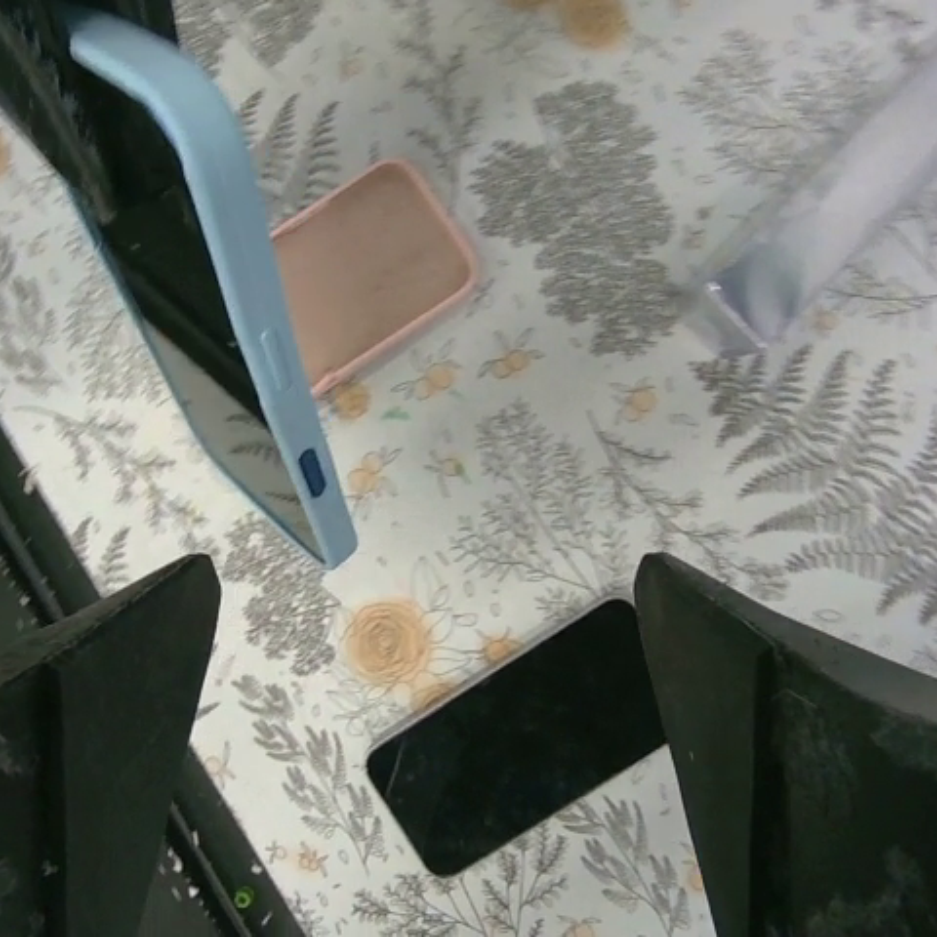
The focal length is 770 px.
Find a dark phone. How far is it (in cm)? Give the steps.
Position in the image: (563, 717)
Endpoints: (489, 674), (569, 803)
Size in the image = √((569 - 489)² + (803 - 674)²) = 152 px
Real size ≈ 6.9 cm
Depth = focal length · real size / size in the image = 770 · 6.9 / 152 = 35.0 cm
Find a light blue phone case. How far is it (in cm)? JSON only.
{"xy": [151, 69], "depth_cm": 12.3}
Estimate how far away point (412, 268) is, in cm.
35.9
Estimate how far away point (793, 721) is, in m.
0.084
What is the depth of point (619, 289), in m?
0.355
